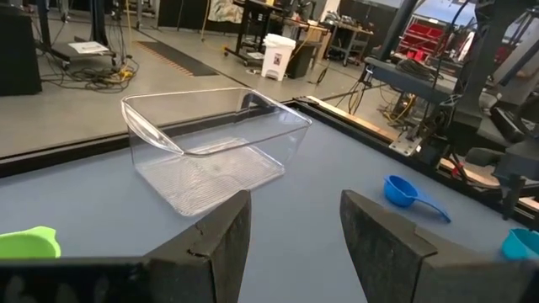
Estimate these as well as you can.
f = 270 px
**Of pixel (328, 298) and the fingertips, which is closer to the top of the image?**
the fingertips

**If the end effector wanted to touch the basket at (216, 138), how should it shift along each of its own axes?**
left 12.0 centimetres, then down 9.5 centimetres, then forward 40.9 centimetres

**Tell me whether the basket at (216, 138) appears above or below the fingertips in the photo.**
above

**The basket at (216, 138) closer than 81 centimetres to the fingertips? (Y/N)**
Y

